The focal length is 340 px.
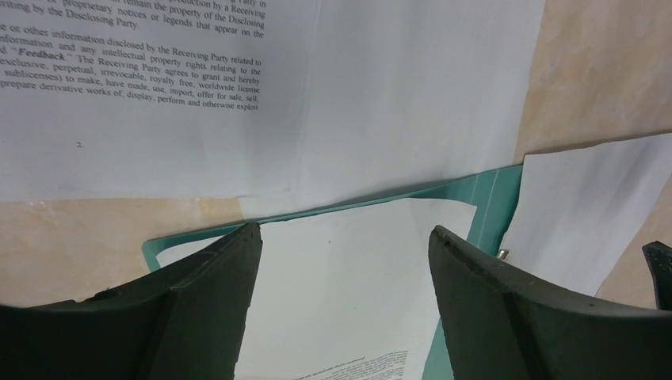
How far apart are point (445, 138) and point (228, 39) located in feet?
0.494

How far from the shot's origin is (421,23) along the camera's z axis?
0.623 feet

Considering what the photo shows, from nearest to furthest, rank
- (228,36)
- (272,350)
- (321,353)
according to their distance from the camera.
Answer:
1. (228,36)
2. (272,350)
3. (321,353)

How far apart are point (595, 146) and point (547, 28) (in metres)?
0.137

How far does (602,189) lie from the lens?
0.339 m

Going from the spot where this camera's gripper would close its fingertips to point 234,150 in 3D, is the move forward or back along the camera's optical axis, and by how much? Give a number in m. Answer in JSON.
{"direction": "forward", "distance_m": 0.038}

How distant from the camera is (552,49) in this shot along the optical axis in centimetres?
23.2

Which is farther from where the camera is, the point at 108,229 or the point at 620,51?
the point at 620,51

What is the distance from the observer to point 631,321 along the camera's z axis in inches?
1.73

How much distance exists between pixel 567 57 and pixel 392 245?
0.607 feet

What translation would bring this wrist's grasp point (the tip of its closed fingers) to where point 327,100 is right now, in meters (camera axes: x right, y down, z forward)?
(-0.008, -0.070, 0.043)

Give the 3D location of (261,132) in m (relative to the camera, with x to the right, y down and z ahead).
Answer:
(-0.044, -0.032, 0.188)

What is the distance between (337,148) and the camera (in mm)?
210

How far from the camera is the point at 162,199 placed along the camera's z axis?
0.186m

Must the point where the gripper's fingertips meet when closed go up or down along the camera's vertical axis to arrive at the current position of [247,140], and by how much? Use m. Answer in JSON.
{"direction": "up", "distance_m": 0.046}

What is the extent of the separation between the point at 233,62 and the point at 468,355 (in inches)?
6.21

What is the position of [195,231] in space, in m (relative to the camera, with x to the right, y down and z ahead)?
(-0.087, 0.025, 0.202)

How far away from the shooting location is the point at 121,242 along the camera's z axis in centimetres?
19.0

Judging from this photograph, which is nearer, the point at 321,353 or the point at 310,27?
the point at 310,27

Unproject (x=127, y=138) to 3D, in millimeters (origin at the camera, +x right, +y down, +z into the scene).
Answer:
(-104, -25, 165)

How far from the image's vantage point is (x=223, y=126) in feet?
0.588

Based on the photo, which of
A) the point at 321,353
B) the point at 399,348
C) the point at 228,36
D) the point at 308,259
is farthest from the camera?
the point at 399,348

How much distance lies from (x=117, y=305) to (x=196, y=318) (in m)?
0.026

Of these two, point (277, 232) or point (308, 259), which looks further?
point (308, 259)

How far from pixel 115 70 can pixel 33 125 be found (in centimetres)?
4.3

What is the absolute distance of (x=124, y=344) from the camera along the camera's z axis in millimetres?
59

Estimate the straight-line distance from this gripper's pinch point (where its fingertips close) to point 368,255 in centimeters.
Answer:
11.8
